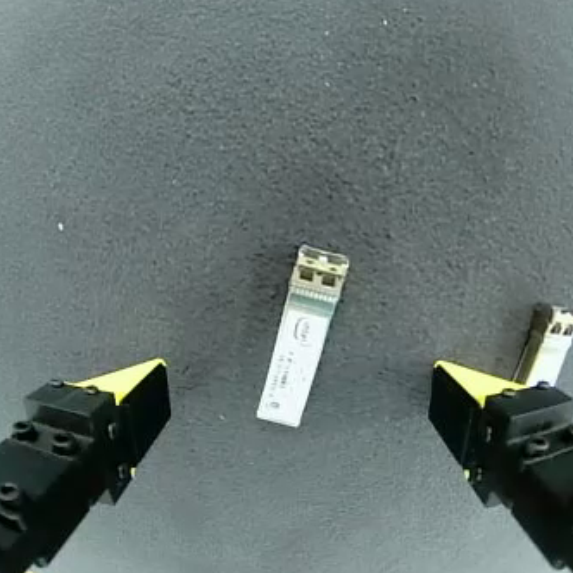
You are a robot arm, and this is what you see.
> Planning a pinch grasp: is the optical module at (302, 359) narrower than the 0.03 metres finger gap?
Yes
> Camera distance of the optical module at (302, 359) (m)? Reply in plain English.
It's roughly 0.103 metres from the lens.
